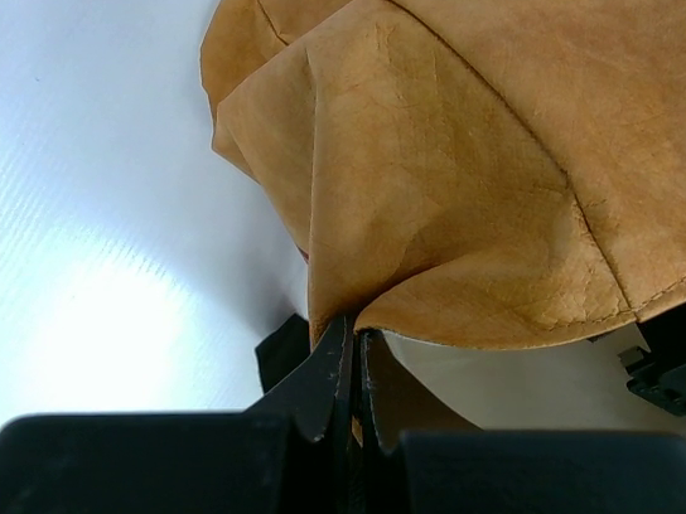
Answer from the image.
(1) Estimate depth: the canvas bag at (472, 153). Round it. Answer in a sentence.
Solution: The z-distance from the camera to the canvas bag at (472, 153) is 5 in.
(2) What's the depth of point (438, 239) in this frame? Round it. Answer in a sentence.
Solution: Point (438, 239) sits 5 in from the camera.
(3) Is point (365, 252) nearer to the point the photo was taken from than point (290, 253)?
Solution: yes
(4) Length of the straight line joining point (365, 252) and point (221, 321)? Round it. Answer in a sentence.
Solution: From point (365, 252) to point (221, 321) it is 8 in.
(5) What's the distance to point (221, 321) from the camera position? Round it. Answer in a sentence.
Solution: Point (221, 321) has a depth from the camera of 13 in.
